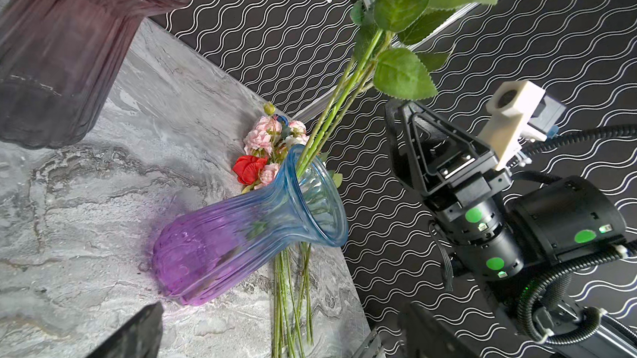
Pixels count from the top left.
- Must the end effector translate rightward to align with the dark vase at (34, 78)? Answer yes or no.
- no
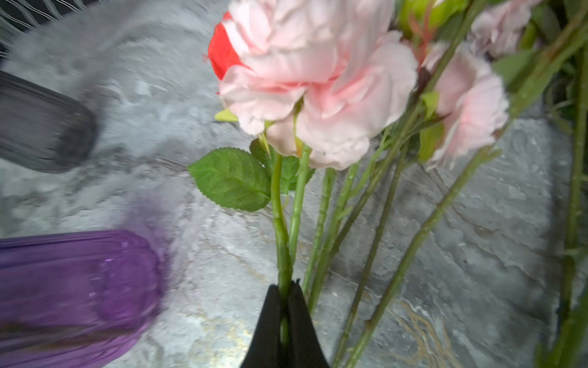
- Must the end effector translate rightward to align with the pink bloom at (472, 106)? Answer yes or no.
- yes
